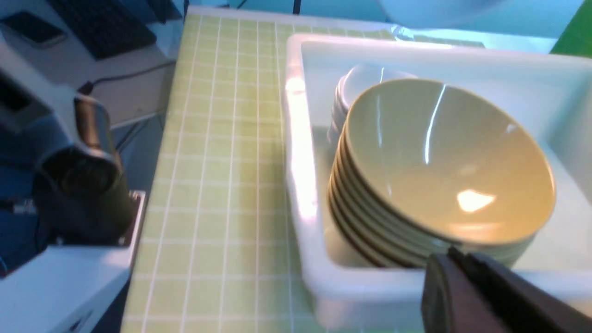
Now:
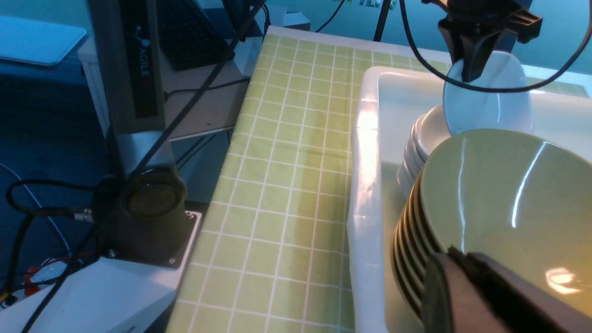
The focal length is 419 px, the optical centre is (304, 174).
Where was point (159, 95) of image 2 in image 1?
moved
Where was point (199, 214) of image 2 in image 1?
[143, 193]
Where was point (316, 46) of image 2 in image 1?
[238, 23]
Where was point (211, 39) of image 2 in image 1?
[130, 25]
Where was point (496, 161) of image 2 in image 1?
[409, 108]
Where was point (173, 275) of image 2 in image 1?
[125, 253]
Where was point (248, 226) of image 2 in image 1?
[193, 199]
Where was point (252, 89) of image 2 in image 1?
[180, 68]
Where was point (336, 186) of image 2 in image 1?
[273, 153]
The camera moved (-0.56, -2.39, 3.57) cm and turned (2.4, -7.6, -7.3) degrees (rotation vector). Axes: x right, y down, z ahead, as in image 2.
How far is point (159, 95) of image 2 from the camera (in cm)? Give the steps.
Same point in image 1: it moved, so can't triangulate
Estimated depth ≈ 35.5 cm
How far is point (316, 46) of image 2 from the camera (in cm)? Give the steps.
Same point in image 1: (238, 23)
Lens distortion: small
Without the rotation = (238, 23) rotated by (-2.4, 7.6, 7.3) degrees = (313, 40)
Parallax in y = 40 − 46 = -6 px, too small to triangulate
Estimated depth ≈ 86.7 cm
